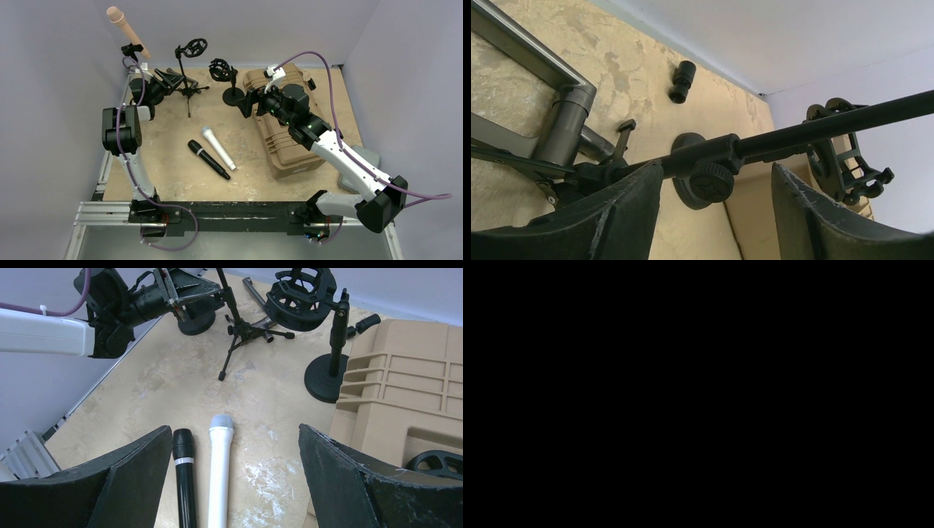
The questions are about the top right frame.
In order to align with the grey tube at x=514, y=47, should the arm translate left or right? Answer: Left
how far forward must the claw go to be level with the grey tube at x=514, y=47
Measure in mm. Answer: 96 mm
